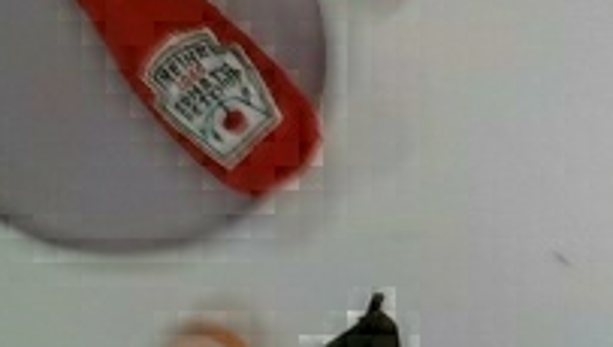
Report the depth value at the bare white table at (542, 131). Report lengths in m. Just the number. 0.547
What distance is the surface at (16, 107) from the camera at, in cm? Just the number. 54.9
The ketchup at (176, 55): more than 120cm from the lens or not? No.
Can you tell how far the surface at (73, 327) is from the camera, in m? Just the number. 0.554
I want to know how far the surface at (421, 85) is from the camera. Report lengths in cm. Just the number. 54.8
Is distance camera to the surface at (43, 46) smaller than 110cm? Yes.
